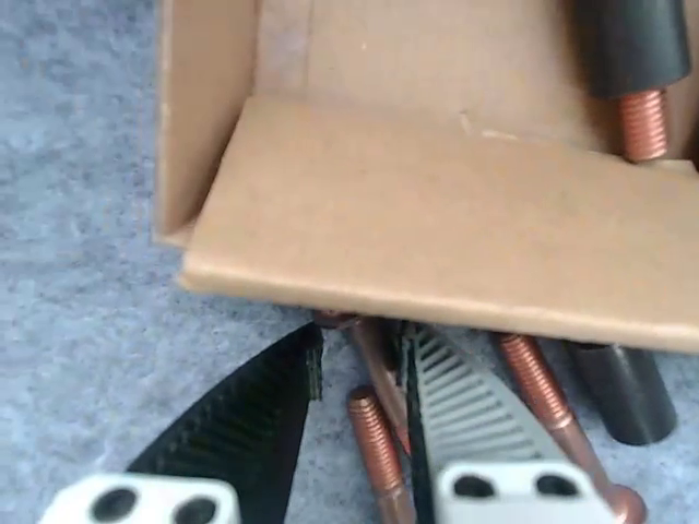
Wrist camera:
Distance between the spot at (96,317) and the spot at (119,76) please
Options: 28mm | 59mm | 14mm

59mm

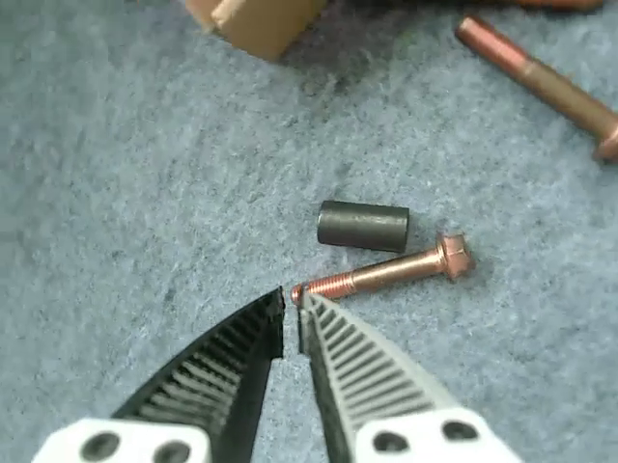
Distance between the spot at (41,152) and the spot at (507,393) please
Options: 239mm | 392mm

239mm

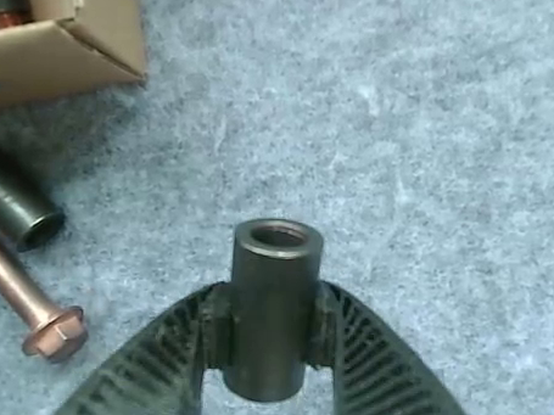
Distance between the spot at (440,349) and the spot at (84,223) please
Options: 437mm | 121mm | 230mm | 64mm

121mm

